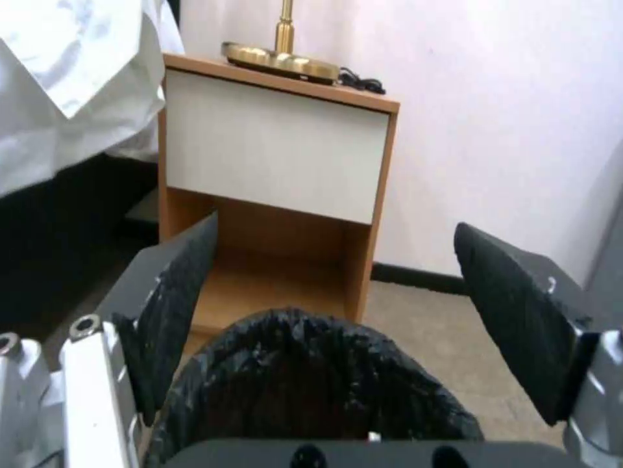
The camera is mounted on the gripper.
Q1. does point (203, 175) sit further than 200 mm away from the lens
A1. Yes

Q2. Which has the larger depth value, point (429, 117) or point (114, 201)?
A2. Point (429, 117)

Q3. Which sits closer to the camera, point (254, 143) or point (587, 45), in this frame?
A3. Point (254, 143)

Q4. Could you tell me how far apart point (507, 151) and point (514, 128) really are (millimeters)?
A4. 51 mm

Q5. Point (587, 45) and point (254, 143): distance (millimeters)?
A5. 937 mm

